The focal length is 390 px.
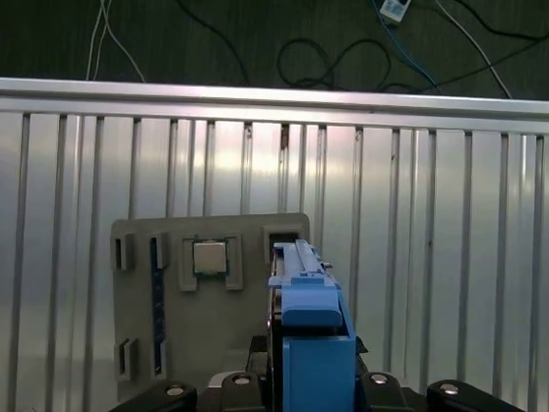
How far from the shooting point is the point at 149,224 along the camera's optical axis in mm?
409

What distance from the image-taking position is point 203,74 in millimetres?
1271

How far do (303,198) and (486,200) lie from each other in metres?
0.199

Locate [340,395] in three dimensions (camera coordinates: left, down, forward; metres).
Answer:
(-0.019, 0.055, 0.113)

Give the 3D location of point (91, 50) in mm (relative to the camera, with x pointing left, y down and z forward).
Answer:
(607, -514, 1282)

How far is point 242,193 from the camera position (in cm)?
42.1

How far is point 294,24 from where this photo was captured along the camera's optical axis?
1265mm

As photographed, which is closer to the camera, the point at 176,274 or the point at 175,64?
the point at 176,274

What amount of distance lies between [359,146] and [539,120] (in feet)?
0.661

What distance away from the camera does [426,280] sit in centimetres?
42.3

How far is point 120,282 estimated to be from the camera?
40.9 centimetres

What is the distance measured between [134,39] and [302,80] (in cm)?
57.0

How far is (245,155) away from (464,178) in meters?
0.241

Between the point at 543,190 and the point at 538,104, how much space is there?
3.68 inches

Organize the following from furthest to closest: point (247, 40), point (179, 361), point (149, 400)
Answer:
point (247, 40)
point (179, 361)
point (149, 400)

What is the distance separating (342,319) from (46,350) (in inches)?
16.24

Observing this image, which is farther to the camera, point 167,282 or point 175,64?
point 175,64

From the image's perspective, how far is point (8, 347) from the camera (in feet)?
1.365

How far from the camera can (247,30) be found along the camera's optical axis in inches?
49.91

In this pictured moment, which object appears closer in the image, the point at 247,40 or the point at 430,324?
the point at 430,324

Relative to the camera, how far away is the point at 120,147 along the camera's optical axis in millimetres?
420

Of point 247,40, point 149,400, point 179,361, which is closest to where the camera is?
point 149,400

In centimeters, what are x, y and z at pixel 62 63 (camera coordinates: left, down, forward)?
(70.2, -47.3, 128.4)
